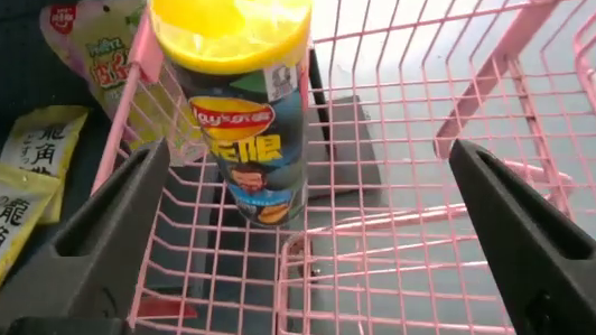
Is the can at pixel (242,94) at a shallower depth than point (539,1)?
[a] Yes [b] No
[a]
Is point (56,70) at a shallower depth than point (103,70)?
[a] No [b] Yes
[a]
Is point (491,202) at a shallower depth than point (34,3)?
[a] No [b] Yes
[b]
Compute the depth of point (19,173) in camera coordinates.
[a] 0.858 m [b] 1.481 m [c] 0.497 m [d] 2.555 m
[c]
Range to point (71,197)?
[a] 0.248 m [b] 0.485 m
[b]
